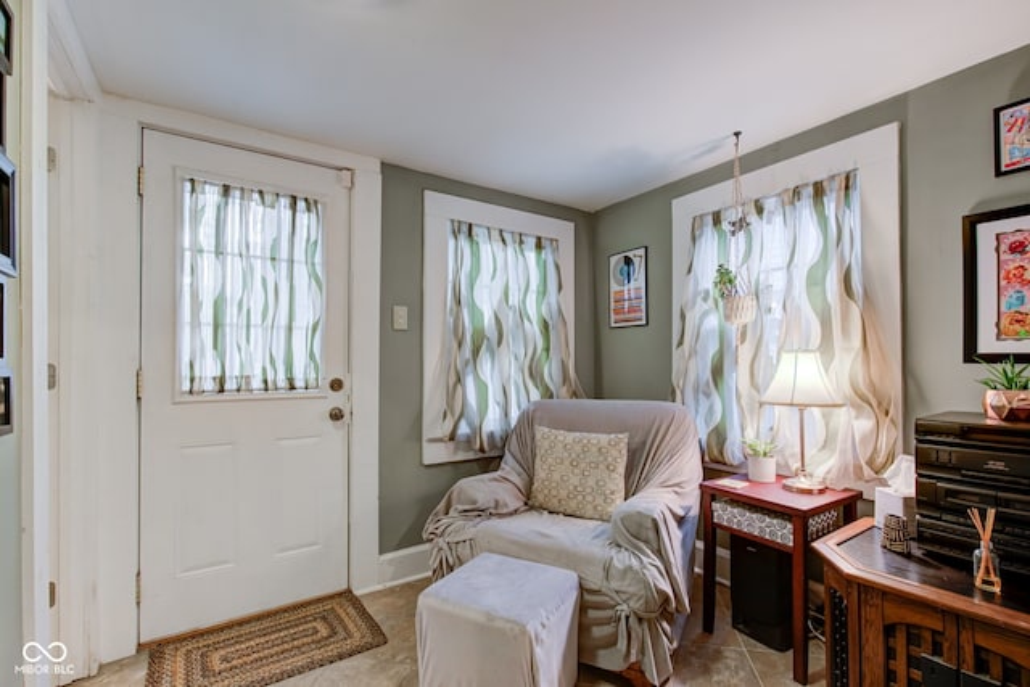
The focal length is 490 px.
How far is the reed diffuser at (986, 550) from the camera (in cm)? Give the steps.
Opposite edges: (988, 508), (994, 594)
Real size: about 23.2 cm
Size in the image = sqrt((994 - 988)^2 + (594 - 508)^2) = 86 px
Distance = focal length * real size / size in the image = 490 * 23.2 / 86 = 132.2 cm
